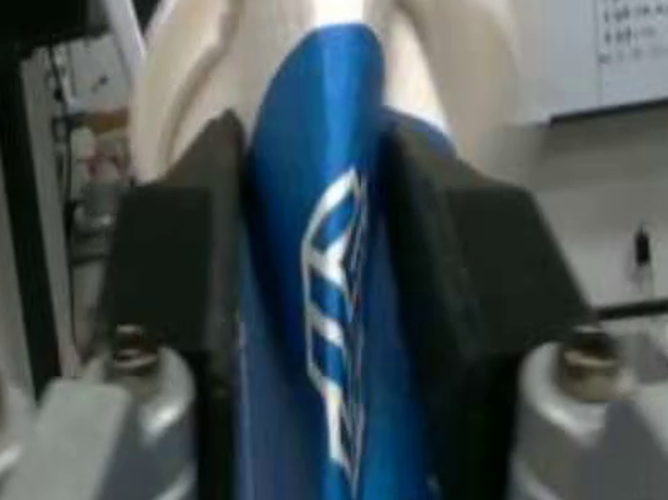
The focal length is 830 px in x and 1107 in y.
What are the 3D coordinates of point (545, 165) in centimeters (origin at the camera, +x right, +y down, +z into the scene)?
(66.3, -20.9, 270.0)

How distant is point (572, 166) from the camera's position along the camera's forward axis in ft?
8.850

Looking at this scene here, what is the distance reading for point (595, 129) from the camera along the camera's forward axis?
266.8 centimetres

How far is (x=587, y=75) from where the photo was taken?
2371 millimetres

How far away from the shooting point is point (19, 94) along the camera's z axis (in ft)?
4.240

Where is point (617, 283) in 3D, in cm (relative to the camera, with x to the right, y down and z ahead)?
(90.3, 7.4, 277.8)

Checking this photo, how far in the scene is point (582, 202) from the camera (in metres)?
2.724

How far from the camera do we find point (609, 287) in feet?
9.136

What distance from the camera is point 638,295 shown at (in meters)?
2.782

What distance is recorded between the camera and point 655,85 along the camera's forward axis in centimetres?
237.5
